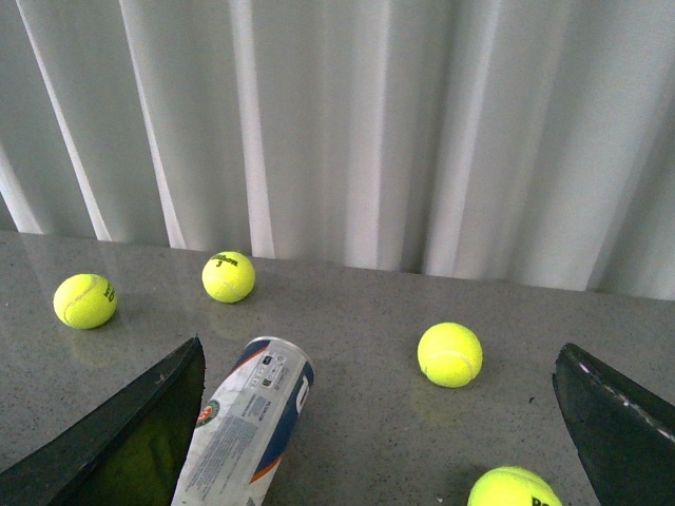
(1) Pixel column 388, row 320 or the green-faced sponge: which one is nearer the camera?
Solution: Green-faced sponge not found.
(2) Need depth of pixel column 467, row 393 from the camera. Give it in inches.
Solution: 17.7
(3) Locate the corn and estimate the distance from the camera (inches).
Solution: Corn not visible.
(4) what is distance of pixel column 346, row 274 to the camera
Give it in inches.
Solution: 25.8
